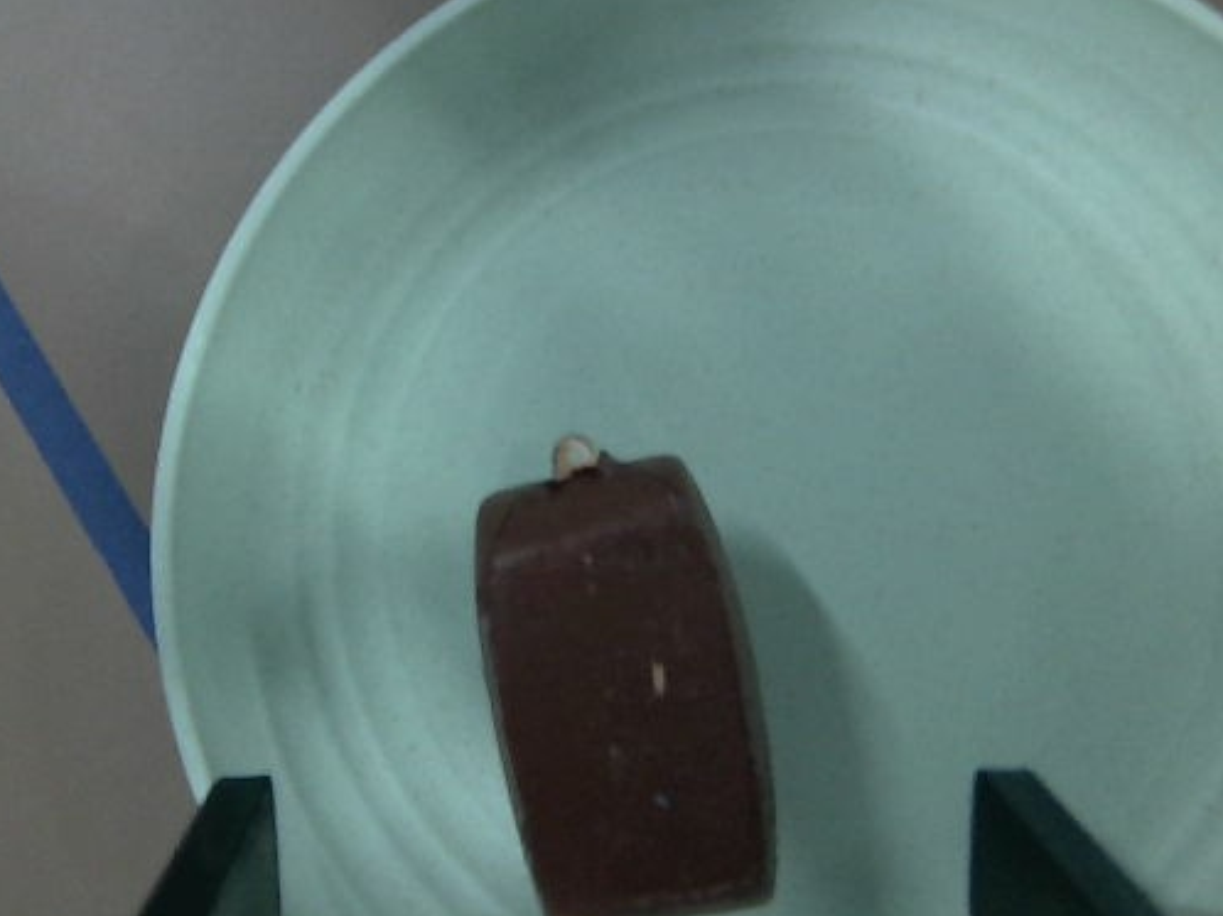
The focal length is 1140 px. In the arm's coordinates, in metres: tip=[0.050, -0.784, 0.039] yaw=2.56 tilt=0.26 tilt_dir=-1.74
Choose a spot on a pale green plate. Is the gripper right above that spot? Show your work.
Pale green plate: pixel (890, 209)
Going straight down, the gripper lands at: (615, 799)
Gap right in the picture ≈ 0.047 m
Gap up in the picture ≈ 0.092 m
Picture right, in the arm's axes = (cos(yaw), sin(yaw)) = (cos(2.56), sin(2.56)) = (-0.836, 0.549)
Picture up, in the arm's axes = (-sin(yaw), cos(yaw)) = (-0.549, -0.836)
Move = gap right × picture right + gap up × picture up = 0.047 × (-0.836, 0.549) + 0.092 × (-0.549, -0.836) = (-0.090, -0.051) m
Target = tip + move = (0.050, -0.784) + (-0.090, -0.051) = (-0.040, -0.835) m
Length of the move = √((-0.090)² + (-0.051)²) = 0.103 m
Lined up (within 0.02 m)? 0.103 ≥ 0.02, so no
